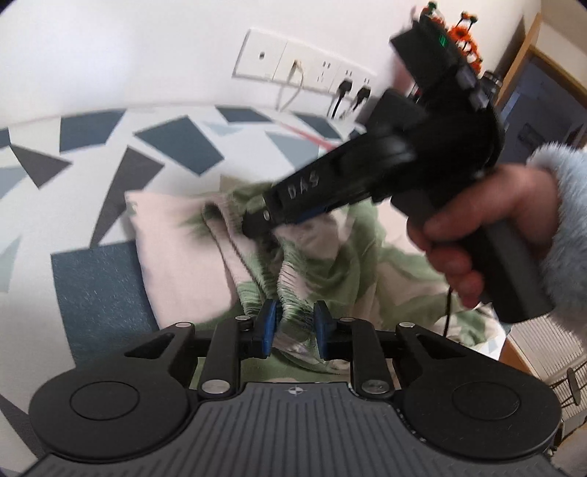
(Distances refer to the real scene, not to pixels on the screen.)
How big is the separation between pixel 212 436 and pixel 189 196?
0.245 meters

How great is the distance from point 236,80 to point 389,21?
0.445m

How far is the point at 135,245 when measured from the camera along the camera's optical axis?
0.638ft

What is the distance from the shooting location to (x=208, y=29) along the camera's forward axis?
32.1cm

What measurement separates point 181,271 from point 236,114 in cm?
35.3

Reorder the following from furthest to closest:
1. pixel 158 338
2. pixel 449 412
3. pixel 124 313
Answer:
pixel 124 313
pixel 158 338
pixel 449 412

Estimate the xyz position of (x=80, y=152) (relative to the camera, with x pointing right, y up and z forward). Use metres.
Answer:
(-0.247, 0.105, 0.232)

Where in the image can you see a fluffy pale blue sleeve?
(561, 235)

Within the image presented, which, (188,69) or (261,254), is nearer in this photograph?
(261,254)

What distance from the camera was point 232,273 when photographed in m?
0.194

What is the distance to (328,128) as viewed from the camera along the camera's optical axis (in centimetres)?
56.8

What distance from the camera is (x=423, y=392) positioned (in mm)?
55

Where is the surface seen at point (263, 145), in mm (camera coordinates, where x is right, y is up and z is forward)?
(-47, 145, 391)

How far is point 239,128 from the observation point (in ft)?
1.333

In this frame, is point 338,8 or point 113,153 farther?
point 338,8

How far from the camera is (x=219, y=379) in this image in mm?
63

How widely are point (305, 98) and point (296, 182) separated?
0.512 metres

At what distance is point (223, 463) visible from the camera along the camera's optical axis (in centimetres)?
3.7
